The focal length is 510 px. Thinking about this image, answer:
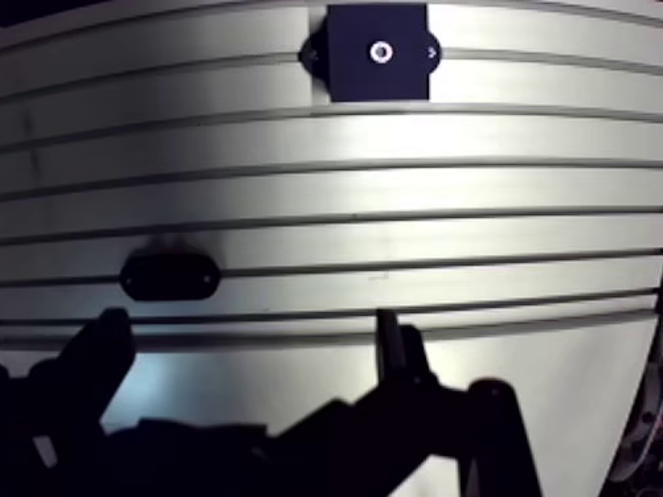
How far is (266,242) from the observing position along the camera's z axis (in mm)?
477

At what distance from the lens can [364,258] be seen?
1.591 feet

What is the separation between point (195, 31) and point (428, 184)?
0.252m

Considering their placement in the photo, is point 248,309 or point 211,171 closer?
point 211,171

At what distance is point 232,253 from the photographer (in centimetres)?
48.1

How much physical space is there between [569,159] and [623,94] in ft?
0.295

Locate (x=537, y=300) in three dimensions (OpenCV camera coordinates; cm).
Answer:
(22.1, 5.5, 51.0)

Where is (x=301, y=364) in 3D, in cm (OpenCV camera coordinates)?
(-3.2, 12.0, 51.9)

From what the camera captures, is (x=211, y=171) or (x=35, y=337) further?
(x=35, y=337)

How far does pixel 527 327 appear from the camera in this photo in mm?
513

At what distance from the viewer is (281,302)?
501 millimetres

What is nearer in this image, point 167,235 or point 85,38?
point 85,38

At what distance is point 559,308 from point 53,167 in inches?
21.51

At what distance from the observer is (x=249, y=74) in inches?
16.50

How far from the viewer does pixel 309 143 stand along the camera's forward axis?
0.443 m

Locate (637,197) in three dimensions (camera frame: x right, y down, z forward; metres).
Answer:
(0.321, -0.056, 0.462)

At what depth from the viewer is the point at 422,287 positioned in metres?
0.499

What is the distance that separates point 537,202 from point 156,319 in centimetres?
40.5

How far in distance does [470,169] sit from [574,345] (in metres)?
0.240

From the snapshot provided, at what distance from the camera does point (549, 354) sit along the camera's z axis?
0.519m

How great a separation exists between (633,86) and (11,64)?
61.3cm
